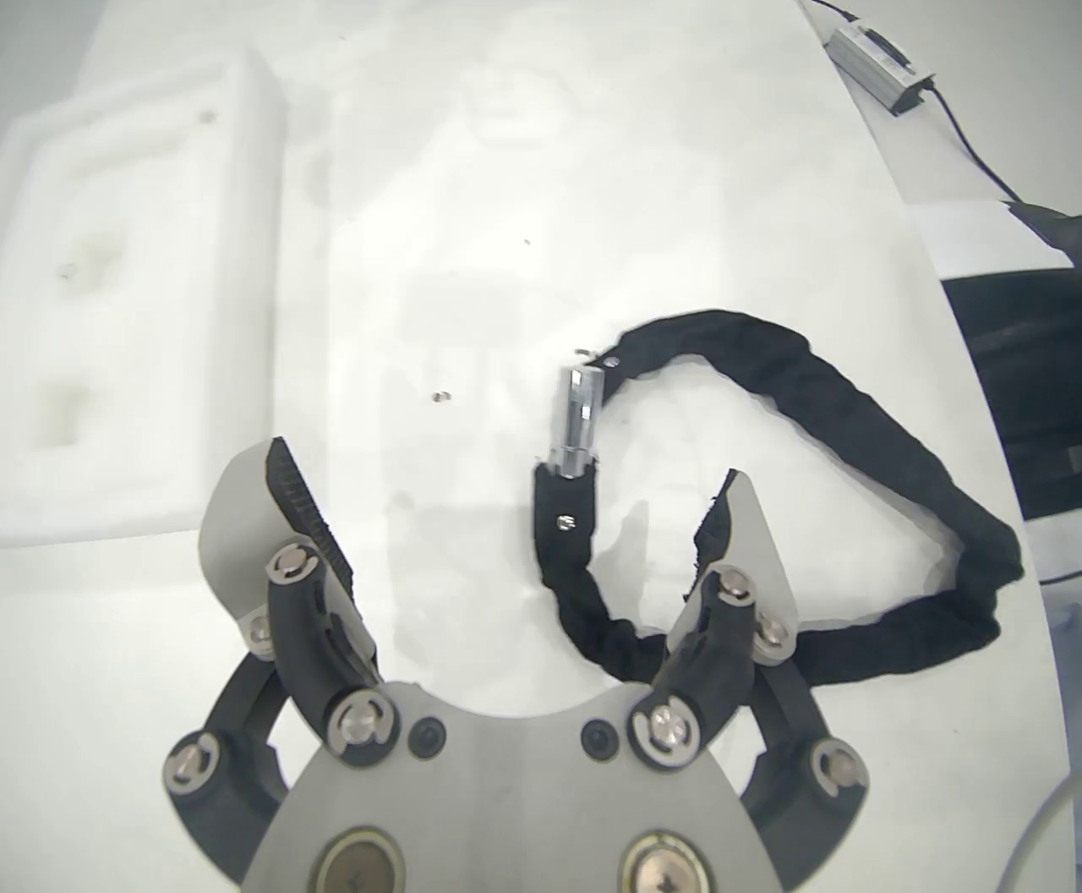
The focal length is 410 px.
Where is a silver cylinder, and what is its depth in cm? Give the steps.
Pixel: (578, 413)
Edges: (566, 478), (585, 364)
Apparent size = sqrt((585 - 566)^2 + (478 - 364)^2) = 116 px
True size: about 5.1 cm
Depth = focal length * true size / apparent size = 410 * 5.1 / 116 = 18.0 cm
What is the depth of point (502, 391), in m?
0.215
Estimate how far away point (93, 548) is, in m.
0.208
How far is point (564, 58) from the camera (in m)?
0.261
